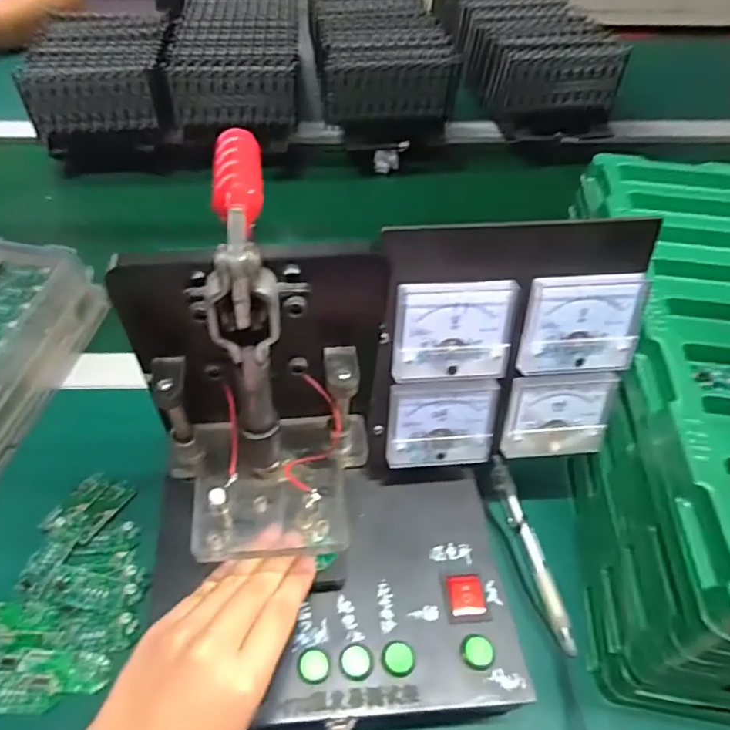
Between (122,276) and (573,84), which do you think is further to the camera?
(573,84)

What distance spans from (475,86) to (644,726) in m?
0.850

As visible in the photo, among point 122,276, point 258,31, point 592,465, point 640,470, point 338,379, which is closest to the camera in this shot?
point 122,276

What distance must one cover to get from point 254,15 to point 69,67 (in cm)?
27.8

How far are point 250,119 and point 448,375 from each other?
548mm

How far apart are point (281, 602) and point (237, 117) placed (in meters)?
0.635

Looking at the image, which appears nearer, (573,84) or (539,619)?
(539,619)

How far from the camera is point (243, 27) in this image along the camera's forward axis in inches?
29.37

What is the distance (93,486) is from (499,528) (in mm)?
316

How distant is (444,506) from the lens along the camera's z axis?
1.186 ft

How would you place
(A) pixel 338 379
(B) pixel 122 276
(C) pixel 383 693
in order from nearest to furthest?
(B) pixel 122 276 < (A) pixel 338 379 < (C) pixel 383 693

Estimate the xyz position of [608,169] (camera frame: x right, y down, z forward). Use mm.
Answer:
(206, -166, 483)

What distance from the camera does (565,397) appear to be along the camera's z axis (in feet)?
1.153

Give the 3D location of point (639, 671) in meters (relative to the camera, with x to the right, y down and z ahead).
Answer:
(0.155, 0.176, 0.313)

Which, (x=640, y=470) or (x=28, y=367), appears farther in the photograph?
(x=28, y=367)

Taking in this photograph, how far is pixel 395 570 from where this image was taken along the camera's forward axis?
1.086ft

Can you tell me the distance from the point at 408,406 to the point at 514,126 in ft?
1.944

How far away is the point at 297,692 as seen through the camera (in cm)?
28.2

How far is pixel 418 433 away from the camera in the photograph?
0.345 meters

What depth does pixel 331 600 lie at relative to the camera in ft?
1.041

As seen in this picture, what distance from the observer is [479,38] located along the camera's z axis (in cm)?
80.1

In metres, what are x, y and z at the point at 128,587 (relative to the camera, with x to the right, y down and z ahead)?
(-0.164, 0.155, 0.349)

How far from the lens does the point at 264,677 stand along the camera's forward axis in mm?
243
